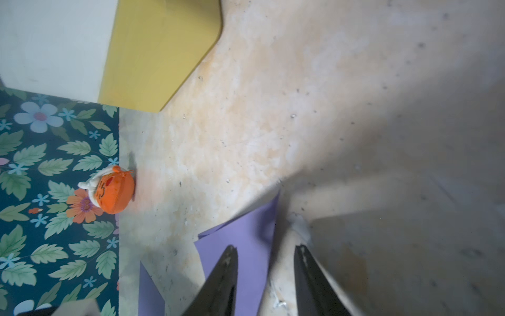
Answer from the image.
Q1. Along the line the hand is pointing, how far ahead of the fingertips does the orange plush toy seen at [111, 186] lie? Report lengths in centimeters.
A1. 23.5 cm

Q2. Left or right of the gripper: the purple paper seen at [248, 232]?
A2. Left

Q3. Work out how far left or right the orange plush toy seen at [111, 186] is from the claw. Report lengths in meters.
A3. Left 0.313 m

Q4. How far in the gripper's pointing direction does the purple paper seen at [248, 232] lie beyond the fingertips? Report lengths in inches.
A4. 1.3 in

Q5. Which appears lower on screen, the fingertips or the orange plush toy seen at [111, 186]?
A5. The fingertips

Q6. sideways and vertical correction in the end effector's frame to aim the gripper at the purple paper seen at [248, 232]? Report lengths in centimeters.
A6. Left 1.0 cm, down 2.2 cm

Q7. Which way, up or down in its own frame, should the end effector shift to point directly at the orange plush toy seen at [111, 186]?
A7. Down

